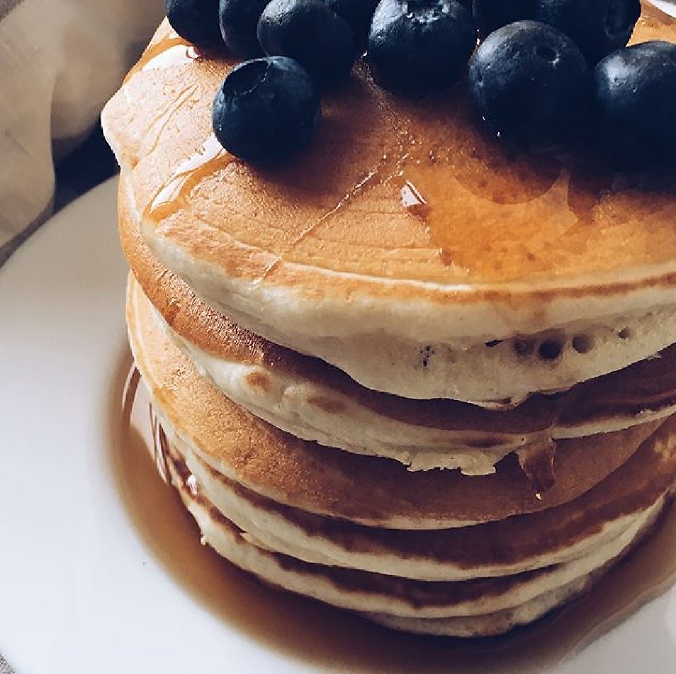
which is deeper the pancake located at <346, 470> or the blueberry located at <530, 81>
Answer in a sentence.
Between the pancake located at <346, 470> and the blueberry located at <530, 81>, the more distant from the lens is the pancake.
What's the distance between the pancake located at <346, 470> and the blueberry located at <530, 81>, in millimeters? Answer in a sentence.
distance from the pancake located at <346, 470> to the blueberry located at <530, 81> is roughly 73 mm
